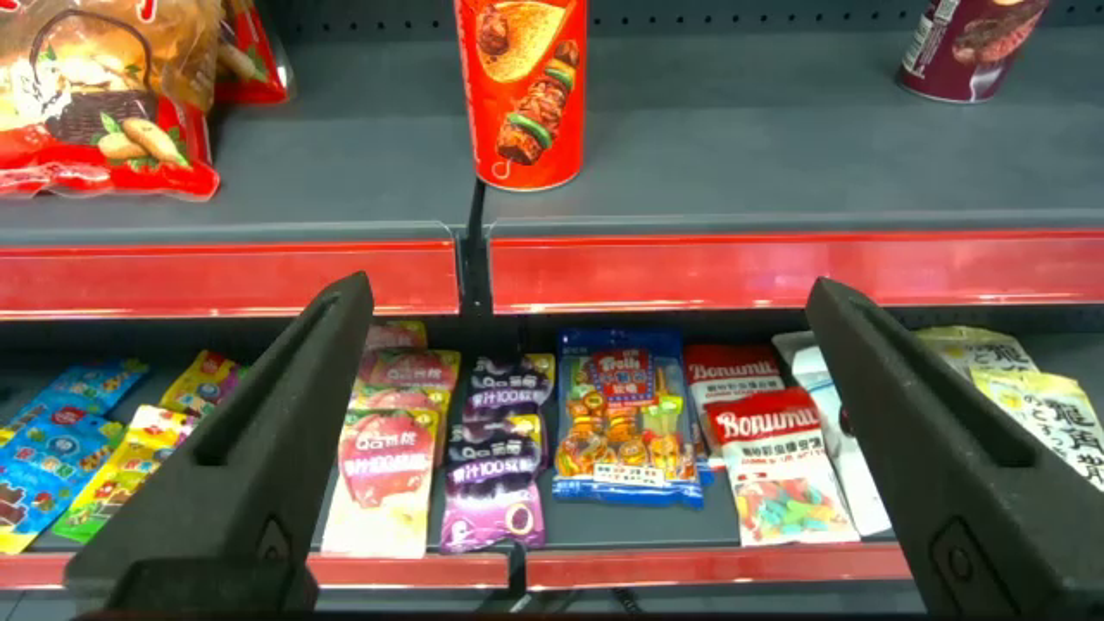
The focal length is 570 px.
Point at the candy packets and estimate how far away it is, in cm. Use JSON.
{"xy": [630, 423], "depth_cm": 65.1}
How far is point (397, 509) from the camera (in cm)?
60.2
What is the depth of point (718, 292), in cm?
29.8
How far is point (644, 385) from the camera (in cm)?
68.2
